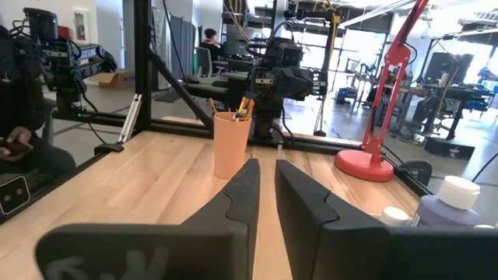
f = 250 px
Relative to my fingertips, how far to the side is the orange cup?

The horizontal offset in the image from the tool tip to the orange cup is 43 mm to the left.

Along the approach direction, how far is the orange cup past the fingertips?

Projected onto the approach axis, the distance from the fingertips to the orange cup comes to 372 mm.

